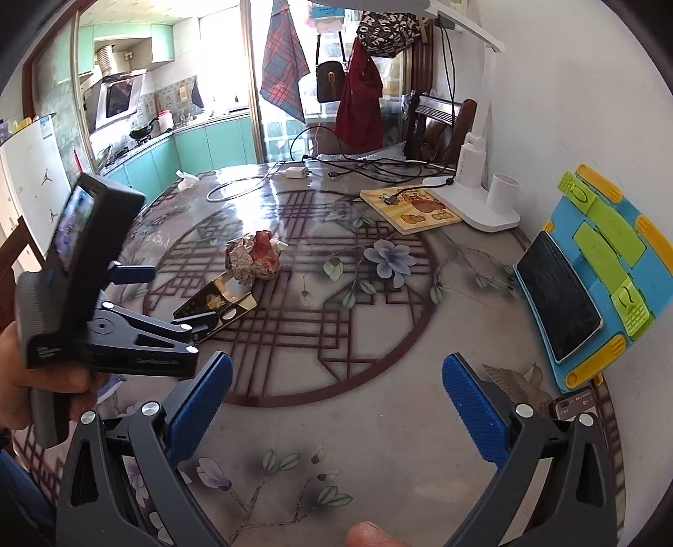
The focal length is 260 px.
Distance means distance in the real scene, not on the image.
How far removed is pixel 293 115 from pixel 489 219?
912mm

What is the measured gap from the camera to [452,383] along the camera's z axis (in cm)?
9.7

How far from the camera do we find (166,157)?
2.060 m

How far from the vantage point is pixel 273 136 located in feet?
3.450

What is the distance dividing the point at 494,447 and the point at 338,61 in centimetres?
118.0

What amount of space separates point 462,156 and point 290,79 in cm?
80.5

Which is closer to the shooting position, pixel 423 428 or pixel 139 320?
pixel 139 320

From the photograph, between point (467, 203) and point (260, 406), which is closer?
point (260, 406)

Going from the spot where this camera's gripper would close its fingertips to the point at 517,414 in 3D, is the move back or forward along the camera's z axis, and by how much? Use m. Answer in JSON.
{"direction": "back", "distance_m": 0.069}

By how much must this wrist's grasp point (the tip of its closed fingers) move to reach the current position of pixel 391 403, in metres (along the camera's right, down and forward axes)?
(0.046, 0.068, 0.077)

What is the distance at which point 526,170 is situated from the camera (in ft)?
1.220

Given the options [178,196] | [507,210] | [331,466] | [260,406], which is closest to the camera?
[331,466]

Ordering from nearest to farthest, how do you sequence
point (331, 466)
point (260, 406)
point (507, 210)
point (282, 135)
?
point (331, 466)
point (260, 406)
point (507, 210)
point (282, 135)

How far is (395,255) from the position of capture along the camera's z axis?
350 mm

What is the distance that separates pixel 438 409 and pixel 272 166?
674 mm

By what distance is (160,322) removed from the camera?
0.142 m

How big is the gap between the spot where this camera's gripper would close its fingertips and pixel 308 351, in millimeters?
126

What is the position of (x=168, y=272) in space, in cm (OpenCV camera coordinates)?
(-26.2, -1.7, 34.2)

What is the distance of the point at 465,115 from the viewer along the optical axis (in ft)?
1.743

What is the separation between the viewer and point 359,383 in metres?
0.222

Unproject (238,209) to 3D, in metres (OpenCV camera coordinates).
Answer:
(-0.195, -0.147, 0.469)

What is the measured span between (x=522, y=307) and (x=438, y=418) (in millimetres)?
192

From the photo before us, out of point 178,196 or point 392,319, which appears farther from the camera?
point 178,196

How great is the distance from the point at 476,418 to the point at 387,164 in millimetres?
660

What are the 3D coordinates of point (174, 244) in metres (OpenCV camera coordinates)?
(-0.295, -0.072, 0.399)

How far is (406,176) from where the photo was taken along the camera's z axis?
55.8cm

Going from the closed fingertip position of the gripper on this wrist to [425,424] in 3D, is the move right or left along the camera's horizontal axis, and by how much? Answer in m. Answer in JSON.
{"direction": "right", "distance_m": 0.075}
